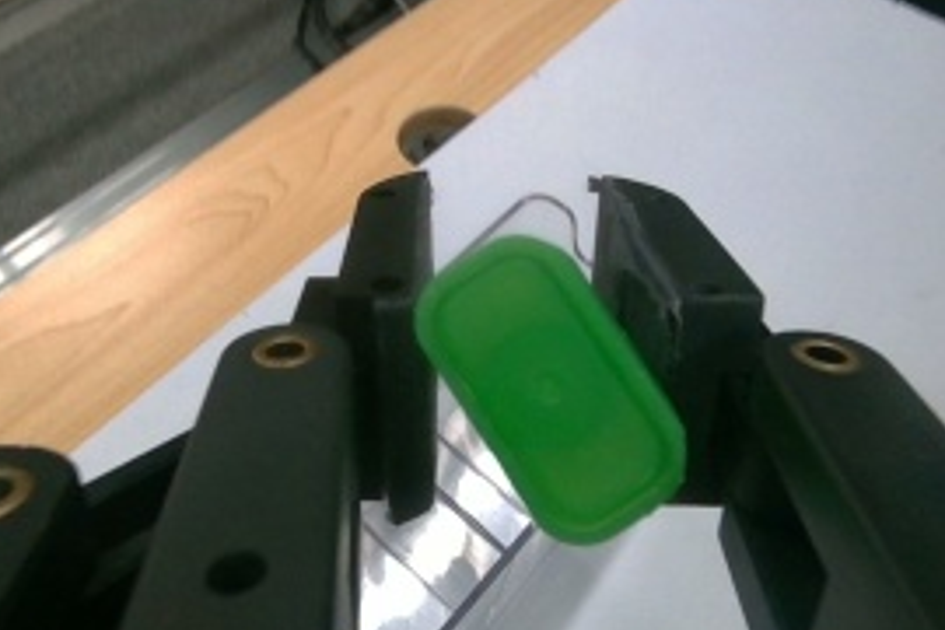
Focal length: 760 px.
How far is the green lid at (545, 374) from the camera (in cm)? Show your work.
Real size ≈ 3.3 cm
Edges: (470, 257), (637, 516)
Size in pixels = √((637 - 470)² + (516 - 257)²) = 308 px
Depth = focal length × real size / size in pixels = 760 × 3.3 / 308 = 8.1 cm
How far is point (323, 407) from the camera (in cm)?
7.0
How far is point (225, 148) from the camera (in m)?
0.390
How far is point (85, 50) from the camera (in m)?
1.375
